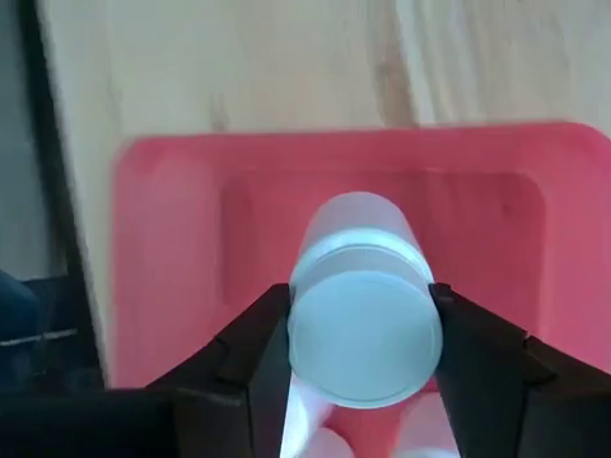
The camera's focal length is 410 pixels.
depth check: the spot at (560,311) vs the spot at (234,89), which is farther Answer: The spot at (234,89).
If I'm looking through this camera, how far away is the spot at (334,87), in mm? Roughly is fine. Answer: About 209 millimetres.
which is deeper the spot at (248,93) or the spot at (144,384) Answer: The spot at (248,93).
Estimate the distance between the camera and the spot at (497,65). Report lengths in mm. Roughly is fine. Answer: About 179 millimetres.
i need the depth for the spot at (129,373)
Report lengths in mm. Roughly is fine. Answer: About 182 millimetres.
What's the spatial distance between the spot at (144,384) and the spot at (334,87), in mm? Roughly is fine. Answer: About 168 millimetres.
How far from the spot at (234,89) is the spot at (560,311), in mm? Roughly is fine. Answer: About 196 millimetres.
